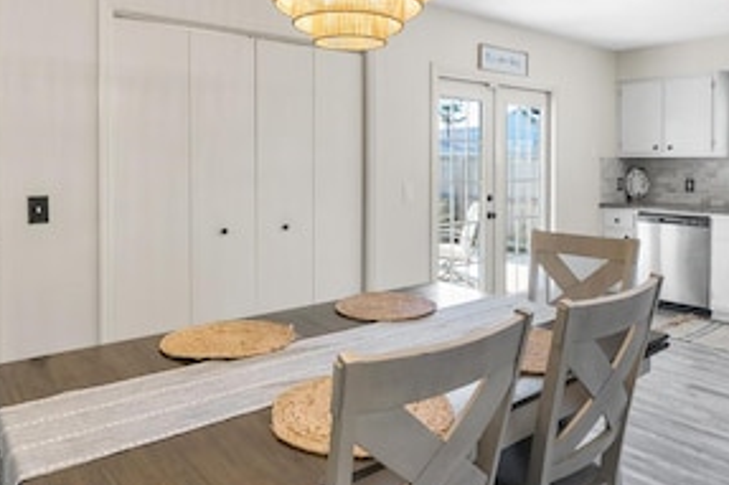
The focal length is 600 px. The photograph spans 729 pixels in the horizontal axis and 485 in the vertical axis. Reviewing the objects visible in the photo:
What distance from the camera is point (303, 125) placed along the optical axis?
3.50 meters

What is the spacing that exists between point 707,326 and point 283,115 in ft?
12.0

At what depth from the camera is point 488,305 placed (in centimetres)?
229

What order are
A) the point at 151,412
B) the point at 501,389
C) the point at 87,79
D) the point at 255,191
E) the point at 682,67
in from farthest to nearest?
1. the point at 682,67
2. the point at 255,191
3. the point at 87,79
4. the point at 151,412
5. the point at 501,389

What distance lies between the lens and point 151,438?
1.31 m

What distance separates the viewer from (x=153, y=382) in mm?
1589

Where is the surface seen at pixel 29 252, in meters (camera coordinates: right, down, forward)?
(-1.46, 0.02, 2.71)

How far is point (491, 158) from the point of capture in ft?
15.2

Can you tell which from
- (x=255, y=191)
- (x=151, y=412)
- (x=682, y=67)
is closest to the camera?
(x=151, y=412)

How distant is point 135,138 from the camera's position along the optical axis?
291 cm

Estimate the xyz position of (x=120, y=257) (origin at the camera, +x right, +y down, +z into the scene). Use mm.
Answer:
(-1157, 47, 2948)

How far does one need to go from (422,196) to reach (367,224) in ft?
1.70

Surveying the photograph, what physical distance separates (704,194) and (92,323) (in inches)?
199

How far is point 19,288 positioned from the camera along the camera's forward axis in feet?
8.86

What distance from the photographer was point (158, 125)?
9.76ft

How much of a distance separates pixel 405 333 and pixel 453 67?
2.73m

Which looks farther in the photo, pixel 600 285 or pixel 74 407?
pixel 600 285

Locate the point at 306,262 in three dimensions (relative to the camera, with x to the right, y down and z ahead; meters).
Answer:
(-0.34, 0.09, 3.62)

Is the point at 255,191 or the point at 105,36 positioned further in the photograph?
the point at 255,191

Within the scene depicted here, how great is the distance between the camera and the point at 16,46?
2.56 metres

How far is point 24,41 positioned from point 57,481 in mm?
2134

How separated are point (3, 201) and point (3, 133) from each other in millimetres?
292

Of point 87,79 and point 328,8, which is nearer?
point 328,8
